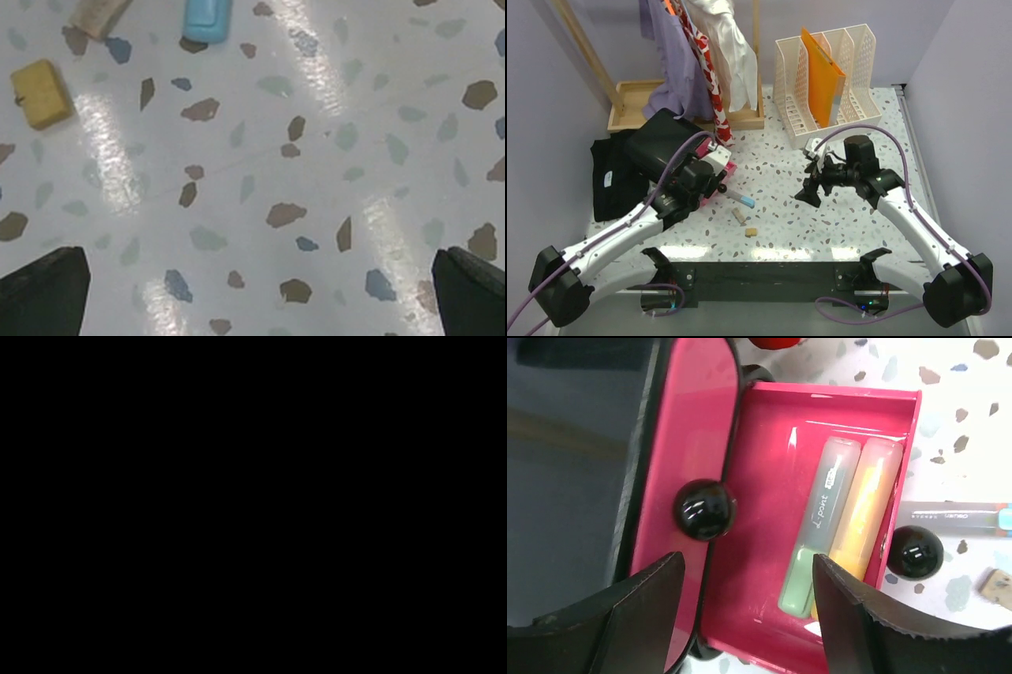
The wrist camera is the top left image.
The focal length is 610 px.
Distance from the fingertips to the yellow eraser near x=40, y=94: 9 inches.
